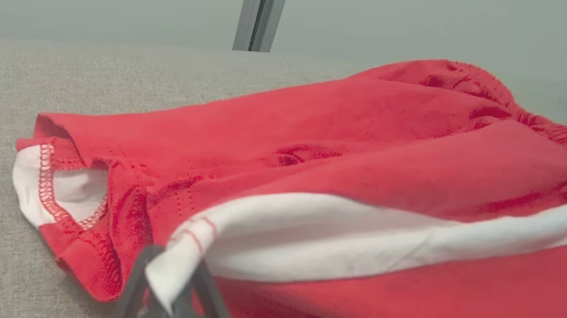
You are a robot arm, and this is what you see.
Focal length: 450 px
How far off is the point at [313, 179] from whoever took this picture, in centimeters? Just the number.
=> 13.2
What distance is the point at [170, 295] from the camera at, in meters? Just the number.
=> 0.076
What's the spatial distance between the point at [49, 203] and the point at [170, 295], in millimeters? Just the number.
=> 113
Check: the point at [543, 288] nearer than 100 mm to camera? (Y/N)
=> N.
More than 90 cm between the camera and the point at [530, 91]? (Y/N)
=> N.
